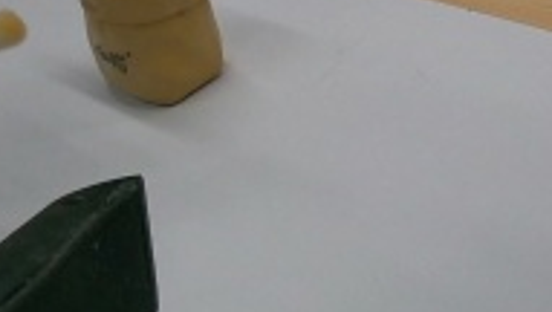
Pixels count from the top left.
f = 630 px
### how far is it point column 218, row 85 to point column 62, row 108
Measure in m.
0.100

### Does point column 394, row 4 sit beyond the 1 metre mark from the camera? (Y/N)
N

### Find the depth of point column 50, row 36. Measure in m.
0.515

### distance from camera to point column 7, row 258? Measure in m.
0.075

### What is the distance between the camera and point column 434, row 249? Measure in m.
0.285

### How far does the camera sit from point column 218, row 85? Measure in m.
0.424

